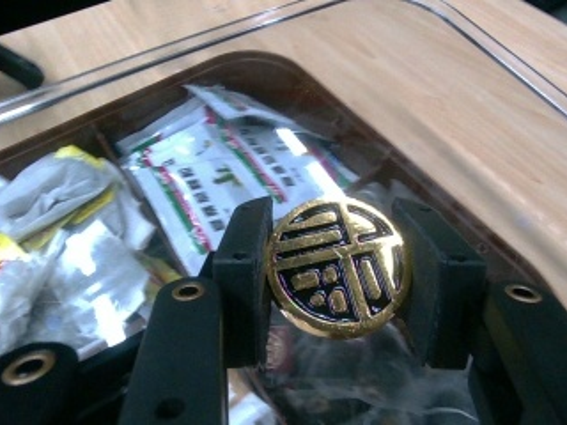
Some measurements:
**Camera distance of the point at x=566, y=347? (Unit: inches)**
The point at x=566, y=347 is at a depth of 2.2 inches.

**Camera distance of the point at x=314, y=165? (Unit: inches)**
The point at x=314, y=165 is at a depth of 9.1 inches.

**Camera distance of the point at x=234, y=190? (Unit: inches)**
The point at x=234, y=190 is at a depth of 8.5 inches.

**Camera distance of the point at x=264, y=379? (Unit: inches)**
The point at x=264, y=379 is at a depth of 6.8 inches.

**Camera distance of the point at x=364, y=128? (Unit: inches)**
The point at x=364, y=128 is at a depth of 8.7 inches.

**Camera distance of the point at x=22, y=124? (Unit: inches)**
The point at x=22, y=124 is at a depth of 12.4 inches.

